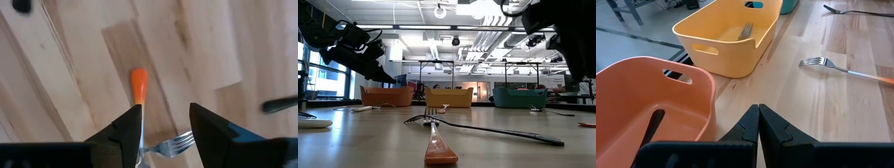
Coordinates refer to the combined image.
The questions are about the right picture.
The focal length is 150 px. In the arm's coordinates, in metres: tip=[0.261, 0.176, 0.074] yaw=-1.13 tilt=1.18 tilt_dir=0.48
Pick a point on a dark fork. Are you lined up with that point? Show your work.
Dark fork: pixel (651, 128)
Where the gripper would land if lowered straight down: (762, 160)
Error right in the picture ≈ -0.147 m
Error up in the picture ≈ 0.042 m
Picture right, in the arm's axes = (cos(yaw), sin(yaw)) = (cos(-1.13), sin(-1.13)) = (0.427, -0.904)
Picture up, in the arm's axes = (-sin(yaw), cos(yaw)) = (0.904, 0.427)
Move = error right × picture right + error up × picture up = -0.147 × (0.427, -0.904) + 0.042 × (0.904, 0.427) = (-0.025, 0.151) m
Goal = tip + move = (0.261, 0.176) + (-0.025, 0.151) = (0.236, 0.327) m
Distance to move = √((-0.025)² + 0.151²) = 0.153 m
Lined up (within 0.02 m)? 0.153 ≥ 0.02, so no
